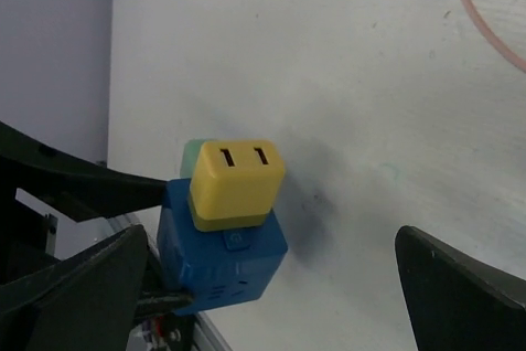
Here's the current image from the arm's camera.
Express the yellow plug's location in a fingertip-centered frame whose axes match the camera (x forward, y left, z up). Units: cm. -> (5.8, 1.6, 2.1)
